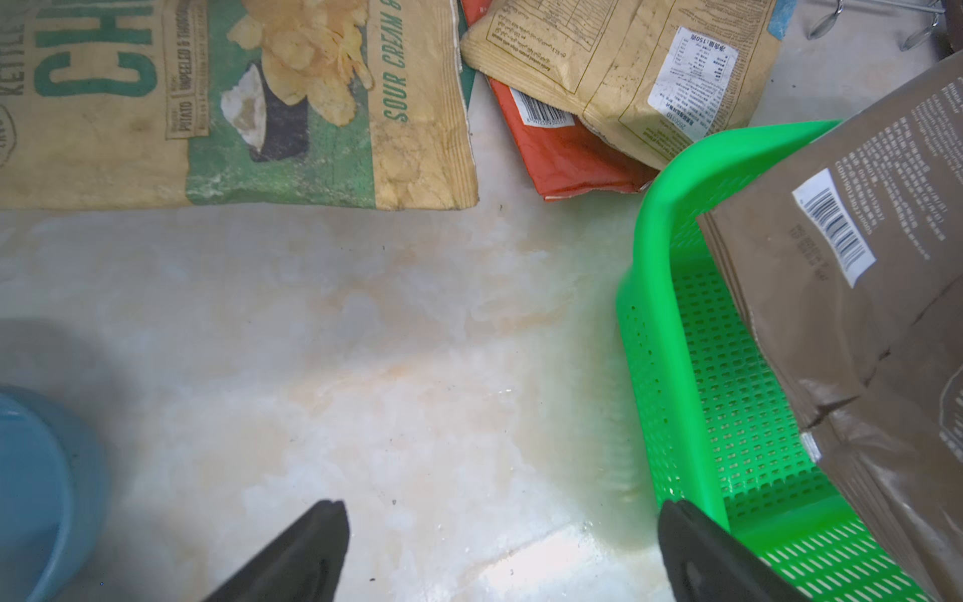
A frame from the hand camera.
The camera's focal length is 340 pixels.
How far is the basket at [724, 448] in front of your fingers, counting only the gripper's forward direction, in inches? It's 4 in.
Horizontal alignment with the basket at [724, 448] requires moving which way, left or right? Going by the photo, right.
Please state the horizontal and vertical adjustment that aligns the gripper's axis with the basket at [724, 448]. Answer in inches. Shift 7 in to the right and 4 in down.
